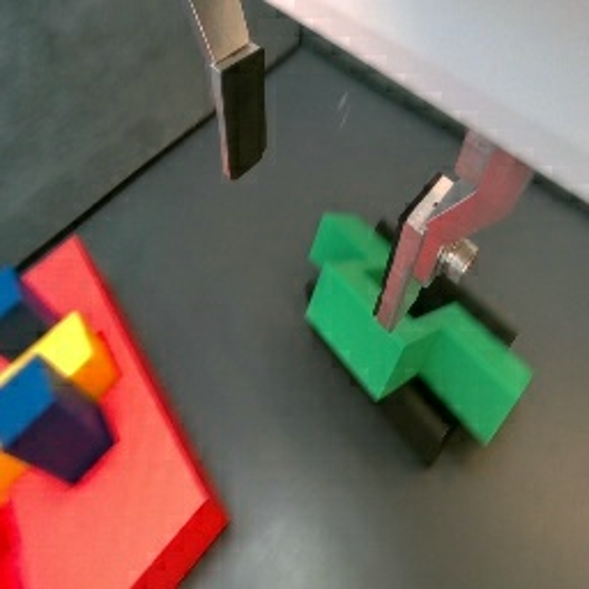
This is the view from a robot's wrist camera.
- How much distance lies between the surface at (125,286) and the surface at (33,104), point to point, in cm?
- 19.0 cm
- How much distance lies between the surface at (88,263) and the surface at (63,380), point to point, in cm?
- 12.1 cm
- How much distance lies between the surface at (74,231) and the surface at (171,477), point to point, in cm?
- 30.1 cm
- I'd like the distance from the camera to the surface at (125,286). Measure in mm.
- 364 mm
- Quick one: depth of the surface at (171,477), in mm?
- 217 mm
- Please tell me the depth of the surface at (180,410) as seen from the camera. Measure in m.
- 0.295 m
